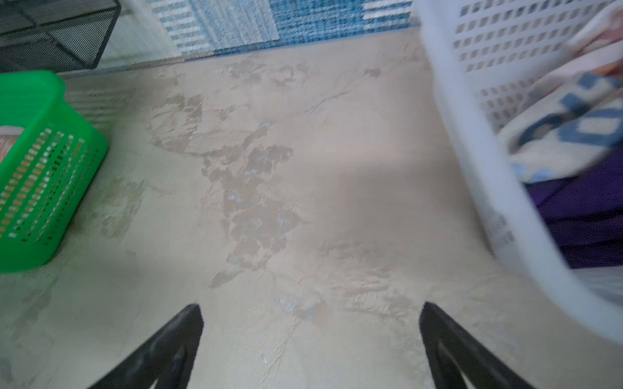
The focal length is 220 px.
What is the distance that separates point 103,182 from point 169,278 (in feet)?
0.652

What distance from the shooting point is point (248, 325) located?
0.723 ft

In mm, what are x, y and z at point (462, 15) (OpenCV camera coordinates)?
(140, -156, 208)

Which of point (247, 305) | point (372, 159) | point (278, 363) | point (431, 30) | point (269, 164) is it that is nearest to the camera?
point (431, 30)

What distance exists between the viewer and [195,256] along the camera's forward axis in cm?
25.8

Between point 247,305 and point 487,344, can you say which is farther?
point 247,305

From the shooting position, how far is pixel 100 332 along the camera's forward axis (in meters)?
0.249

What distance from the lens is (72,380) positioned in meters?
0.236

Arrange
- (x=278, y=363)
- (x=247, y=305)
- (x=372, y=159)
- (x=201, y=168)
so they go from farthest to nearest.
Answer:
(x=201, y=168), (x=372, y=159), (x=247, y=305), (x=278, y=363)

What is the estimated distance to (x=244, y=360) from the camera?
210 millimetres

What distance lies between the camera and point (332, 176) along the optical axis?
0.852 ft

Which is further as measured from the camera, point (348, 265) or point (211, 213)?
point (211, 213)

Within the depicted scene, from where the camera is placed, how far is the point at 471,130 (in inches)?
5.23

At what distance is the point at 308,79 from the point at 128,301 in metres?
0.345

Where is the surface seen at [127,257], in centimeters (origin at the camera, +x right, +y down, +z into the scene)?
(-22.8, 7.3, 27.7)

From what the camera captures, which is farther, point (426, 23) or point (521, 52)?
point (521, 52)

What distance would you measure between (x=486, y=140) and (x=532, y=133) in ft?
0.333

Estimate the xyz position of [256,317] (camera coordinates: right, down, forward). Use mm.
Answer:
(-54, 113, 222)

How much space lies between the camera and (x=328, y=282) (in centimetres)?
22.0

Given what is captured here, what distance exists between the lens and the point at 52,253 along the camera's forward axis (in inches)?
11.66

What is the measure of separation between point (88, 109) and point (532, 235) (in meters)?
0.622

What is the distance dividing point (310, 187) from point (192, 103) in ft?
0.813

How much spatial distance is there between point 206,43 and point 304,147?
0.298 metres
